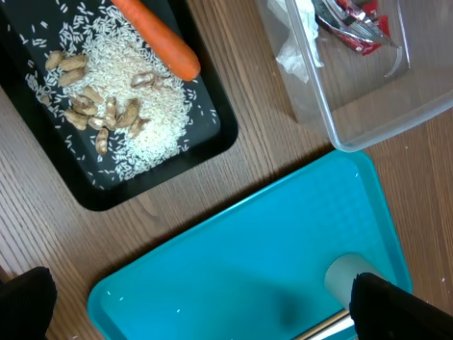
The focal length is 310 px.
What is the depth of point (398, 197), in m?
0.45
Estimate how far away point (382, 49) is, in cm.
37.4
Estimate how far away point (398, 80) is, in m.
0.39
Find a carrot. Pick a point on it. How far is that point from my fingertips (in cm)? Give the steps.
Where the fingertips would meet: at (201, 284), depth ≈ 9.5 cm
Carrot: at (174, 52), depth ≈ 30.9 cm
Forward = object depth − fingertip depth = 30.9 − 9.5 = 21.4 cm
Right of the fingertips ≈ -2.8 cm
Down from the fingertips ≈ -15.4 cm
Straight-line distance = √(forward² + right² + down²) = √(21.4² + (-2.8)² + (-15.4)²) = 26.5 cm
